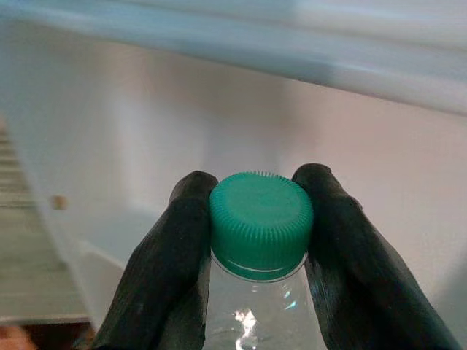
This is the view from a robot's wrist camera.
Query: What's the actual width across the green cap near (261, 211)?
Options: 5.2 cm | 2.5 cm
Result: 2.5 cm
